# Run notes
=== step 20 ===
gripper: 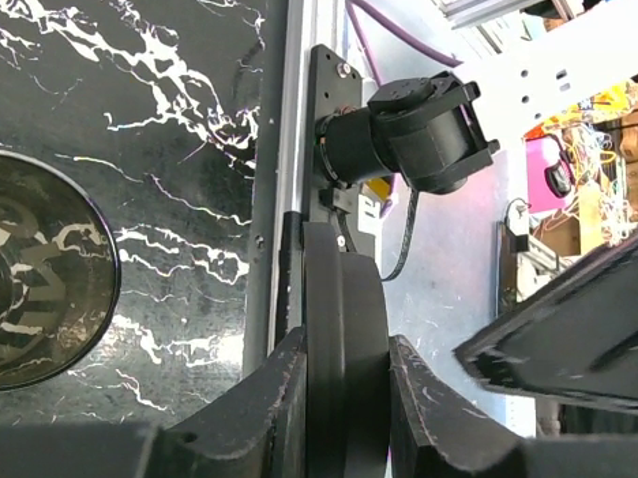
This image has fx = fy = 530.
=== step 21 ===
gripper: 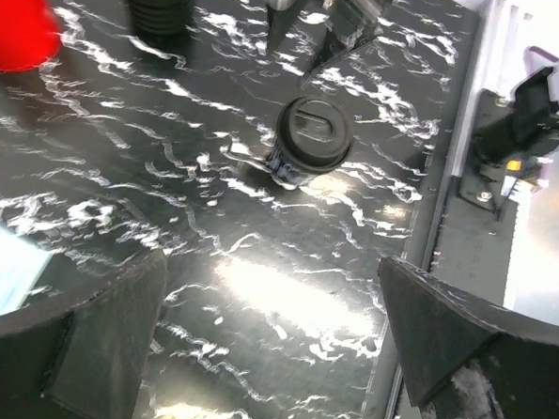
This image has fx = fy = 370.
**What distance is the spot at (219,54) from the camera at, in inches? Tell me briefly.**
About 19.4 inches from the camera.

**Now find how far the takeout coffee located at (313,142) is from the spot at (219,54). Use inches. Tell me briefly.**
Just about 8.6 inches.

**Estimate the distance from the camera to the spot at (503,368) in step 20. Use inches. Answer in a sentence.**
Its depth is about 6.0 inches.

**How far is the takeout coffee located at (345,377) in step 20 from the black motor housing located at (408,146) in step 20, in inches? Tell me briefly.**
roughly 12.3 inches

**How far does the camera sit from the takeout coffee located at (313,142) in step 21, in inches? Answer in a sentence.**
The depth is 14.6 inches.

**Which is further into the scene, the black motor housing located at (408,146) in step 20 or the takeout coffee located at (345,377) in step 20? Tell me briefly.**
The black motor housing, I'd say.

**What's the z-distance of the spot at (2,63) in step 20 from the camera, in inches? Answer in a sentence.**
The depth is 12.0 inches.

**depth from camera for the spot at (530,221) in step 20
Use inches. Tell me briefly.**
Depth: 35.1 inches.

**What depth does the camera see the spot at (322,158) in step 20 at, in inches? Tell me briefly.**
Looks like 18.8 inches.

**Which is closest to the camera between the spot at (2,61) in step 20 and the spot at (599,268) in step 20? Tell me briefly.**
The spot at (599,268) in step 20.

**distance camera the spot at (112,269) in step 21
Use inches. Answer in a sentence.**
Its depth is about 15.5 inches.

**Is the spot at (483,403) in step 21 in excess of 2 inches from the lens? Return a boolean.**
True

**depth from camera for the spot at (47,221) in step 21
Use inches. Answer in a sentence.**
That's 15.4 inches.

